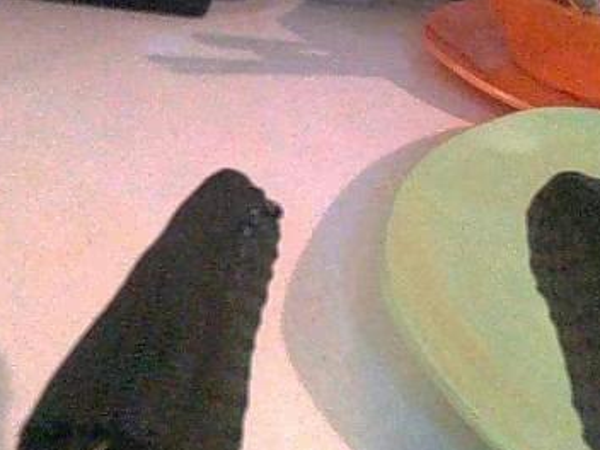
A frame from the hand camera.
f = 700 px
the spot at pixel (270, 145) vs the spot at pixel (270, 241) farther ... The spot at pixel (270, 145)
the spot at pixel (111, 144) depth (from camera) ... 265 mm
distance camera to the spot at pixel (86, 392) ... 64 mm
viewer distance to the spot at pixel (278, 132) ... 296 mm
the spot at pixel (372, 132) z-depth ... 311 mm
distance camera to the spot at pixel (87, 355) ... 68 mm
